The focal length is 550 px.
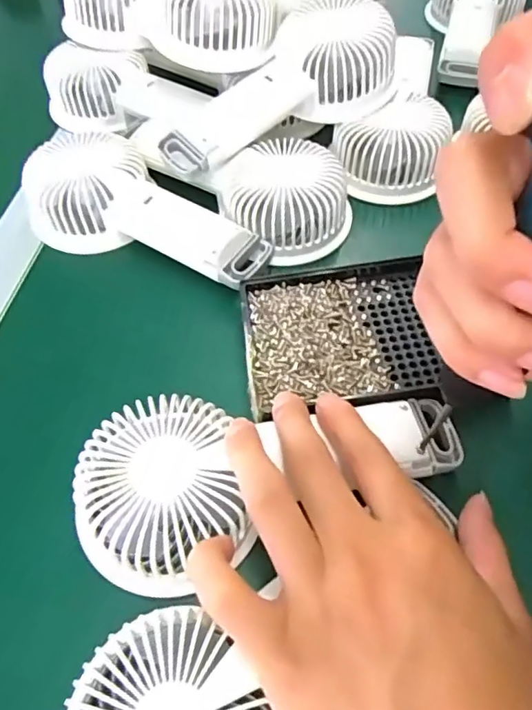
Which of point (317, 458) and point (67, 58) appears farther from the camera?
point (67, 58)

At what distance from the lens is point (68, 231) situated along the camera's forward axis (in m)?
0.362

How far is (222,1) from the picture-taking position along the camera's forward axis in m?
0.354

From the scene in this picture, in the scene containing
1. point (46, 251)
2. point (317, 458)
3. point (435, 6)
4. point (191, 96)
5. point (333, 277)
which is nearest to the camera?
point (317, 458)

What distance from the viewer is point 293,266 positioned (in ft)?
1.170

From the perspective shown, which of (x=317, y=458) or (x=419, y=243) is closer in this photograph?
(x=317, y=458)

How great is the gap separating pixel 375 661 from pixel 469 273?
0.124 meters

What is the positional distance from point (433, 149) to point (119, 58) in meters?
0.252

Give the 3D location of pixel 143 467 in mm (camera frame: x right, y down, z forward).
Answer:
(-53, 49, 239)

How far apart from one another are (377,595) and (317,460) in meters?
0.057

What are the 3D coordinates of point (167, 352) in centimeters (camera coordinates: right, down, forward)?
(-5.9, -0.1, 33.1)

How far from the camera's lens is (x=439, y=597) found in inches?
7.07

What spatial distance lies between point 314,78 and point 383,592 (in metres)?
0.315

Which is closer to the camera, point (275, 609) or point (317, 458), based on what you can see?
point (275, 609)

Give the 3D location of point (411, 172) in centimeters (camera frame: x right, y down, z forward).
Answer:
(10.0, -12.5, 37.5)

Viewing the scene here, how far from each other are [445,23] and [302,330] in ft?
1.254

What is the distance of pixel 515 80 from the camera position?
12.9 cm

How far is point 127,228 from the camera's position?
353 mm

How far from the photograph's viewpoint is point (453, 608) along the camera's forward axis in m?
0.179

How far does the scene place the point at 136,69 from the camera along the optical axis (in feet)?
1.392

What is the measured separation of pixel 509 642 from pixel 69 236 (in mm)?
331

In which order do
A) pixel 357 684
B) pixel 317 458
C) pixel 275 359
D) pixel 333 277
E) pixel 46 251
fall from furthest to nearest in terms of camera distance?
pixel 46 251
pixel 333 277
pixel 275 359
pixel 317 458
pixel 357 684

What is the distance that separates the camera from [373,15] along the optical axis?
363 mm
